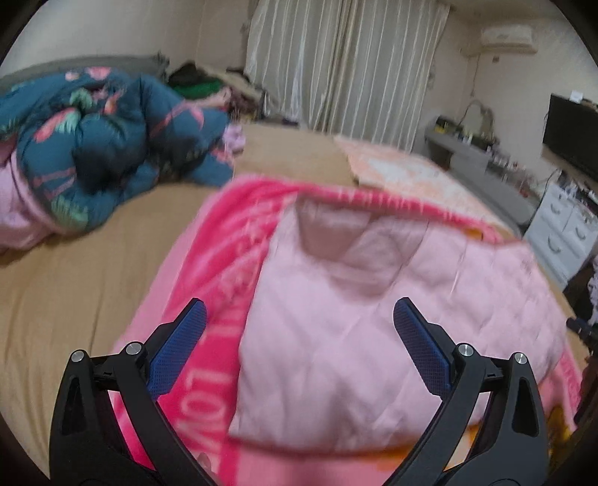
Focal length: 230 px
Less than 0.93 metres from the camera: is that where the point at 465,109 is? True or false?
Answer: False
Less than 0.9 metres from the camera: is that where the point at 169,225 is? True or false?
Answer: True
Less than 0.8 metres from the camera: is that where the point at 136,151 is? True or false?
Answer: True
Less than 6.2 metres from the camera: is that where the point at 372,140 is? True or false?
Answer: True
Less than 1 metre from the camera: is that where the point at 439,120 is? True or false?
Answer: False
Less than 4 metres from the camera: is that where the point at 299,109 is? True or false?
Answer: True
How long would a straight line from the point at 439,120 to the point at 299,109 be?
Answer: 1.77 metres
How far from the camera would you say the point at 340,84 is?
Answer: 2.08 metres
